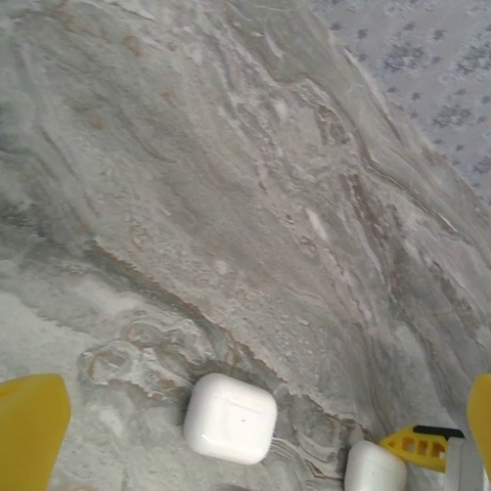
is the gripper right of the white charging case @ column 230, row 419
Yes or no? Yes
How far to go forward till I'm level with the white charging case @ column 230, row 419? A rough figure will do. 0.10 meters
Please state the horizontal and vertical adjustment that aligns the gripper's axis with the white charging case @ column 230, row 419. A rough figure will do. 0.02 meters left, 0.12 meters down
